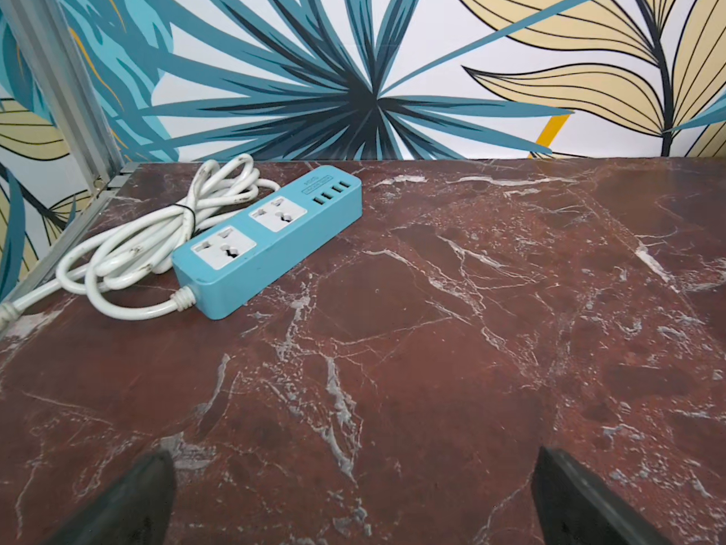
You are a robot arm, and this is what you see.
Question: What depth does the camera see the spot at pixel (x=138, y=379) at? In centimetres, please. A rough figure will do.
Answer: It's roughly 23 cm from the lens.

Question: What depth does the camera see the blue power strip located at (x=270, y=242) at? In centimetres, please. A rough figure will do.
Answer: It's roughly 27 cm from the lens.

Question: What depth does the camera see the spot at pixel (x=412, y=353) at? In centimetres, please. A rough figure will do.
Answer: It's roughly 24 cm from the lens.

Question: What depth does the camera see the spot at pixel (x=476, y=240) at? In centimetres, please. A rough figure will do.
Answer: It's roughly 32 cm from the lens.

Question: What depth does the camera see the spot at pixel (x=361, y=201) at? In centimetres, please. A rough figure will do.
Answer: It's roughly 33 cm from the lens.

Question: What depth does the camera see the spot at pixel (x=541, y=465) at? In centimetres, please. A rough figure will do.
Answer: It's roughly 10 cm from the lens.

